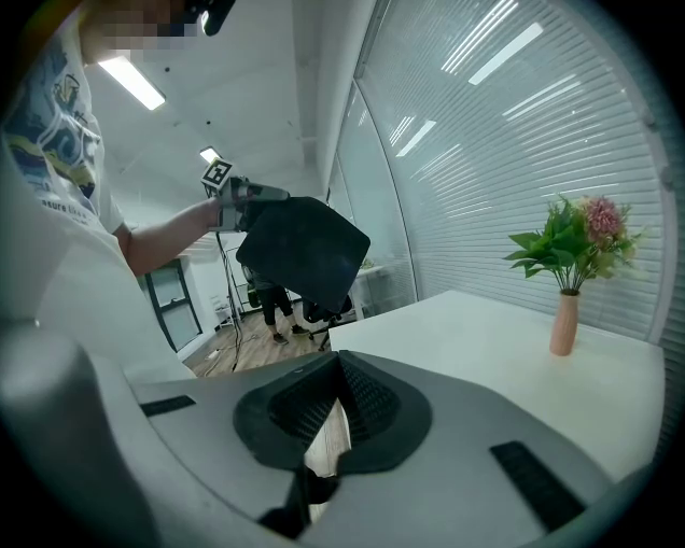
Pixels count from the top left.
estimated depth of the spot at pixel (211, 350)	2.29 m
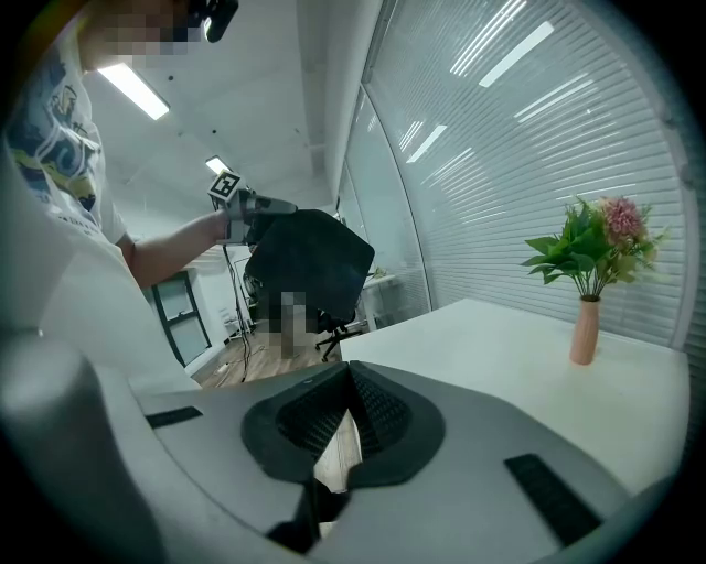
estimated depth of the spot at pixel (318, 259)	0.36 m
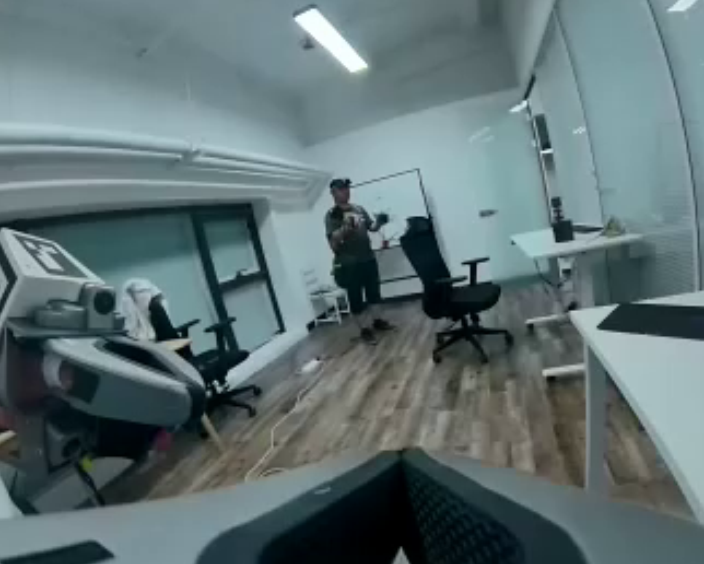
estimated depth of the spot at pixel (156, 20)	2.41 m
